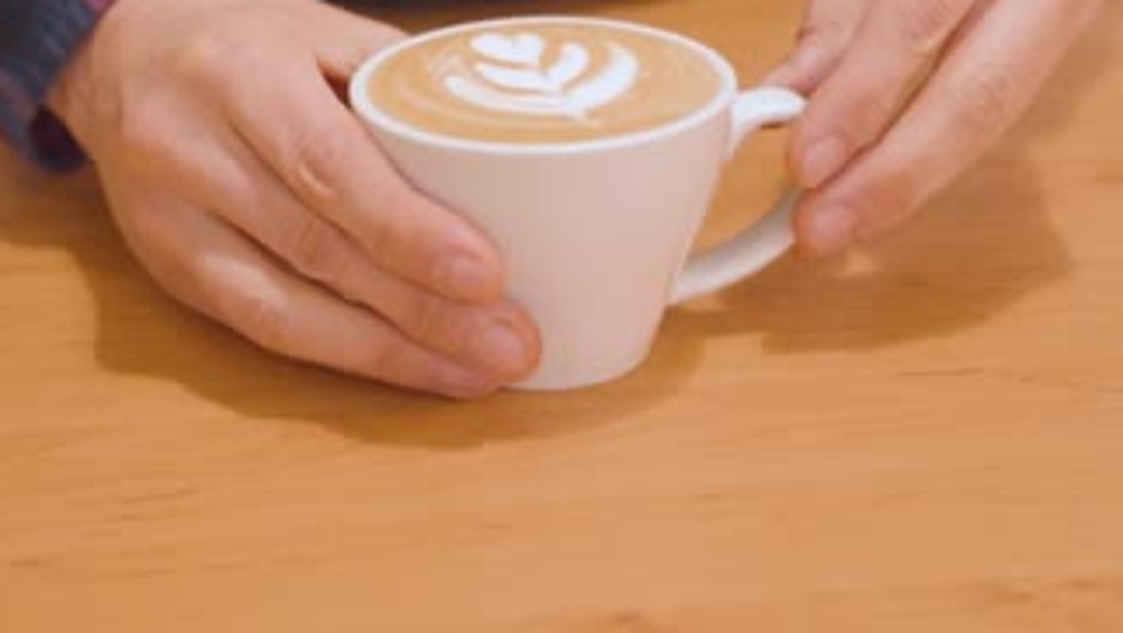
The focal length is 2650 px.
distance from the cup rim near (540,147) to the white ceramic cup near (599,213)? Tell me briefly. Just about 2.4 cm.
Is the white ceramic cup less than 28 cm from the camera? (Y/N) N
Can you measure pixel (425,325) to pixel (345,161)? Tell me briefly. Estimated: 4.6 cm.
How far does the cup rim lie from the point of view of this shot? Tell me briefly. Roughly 62.4 cm.
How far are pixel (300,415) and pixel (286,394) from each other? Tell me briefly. 1.2 cm
